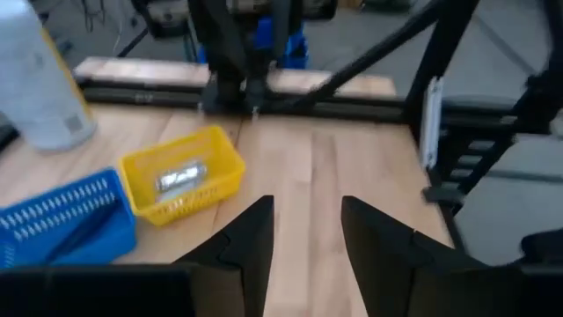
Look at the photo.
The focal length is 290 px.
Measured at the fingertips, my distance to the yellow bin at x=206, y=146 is 38.5 centimetres.
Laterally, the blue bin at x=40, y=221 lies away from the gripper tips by 32.7 centimetres to the left.
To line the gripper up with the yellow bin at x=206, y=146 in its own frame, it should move 13.8 centimetres to the left and 8.1 centimetres down.
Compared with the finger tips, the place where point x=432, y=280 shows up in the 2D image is lower.
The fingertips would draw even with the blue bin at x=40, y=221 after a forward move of 21.9 centimetres.
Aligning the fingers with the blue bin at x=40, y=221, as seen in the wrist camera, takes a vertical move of 14.3 centimetres down.
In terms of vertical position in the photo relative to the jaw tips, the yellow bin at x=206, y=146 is further up.
